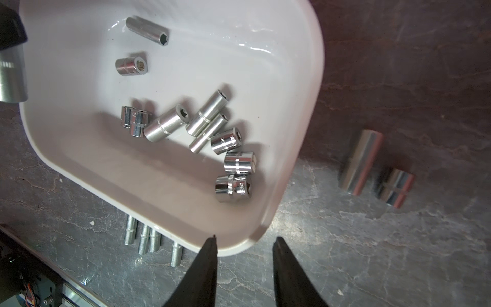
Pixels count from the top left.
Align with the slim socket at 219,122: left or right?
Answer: left
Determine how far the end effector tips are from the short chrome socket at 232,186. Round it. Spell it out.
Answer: seven centimetres
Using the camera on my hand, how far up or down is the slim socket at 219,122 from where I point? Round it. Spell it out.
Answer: up: four centimetres
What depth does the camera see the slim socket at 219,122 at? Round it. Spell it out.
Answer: sixteen centimetres
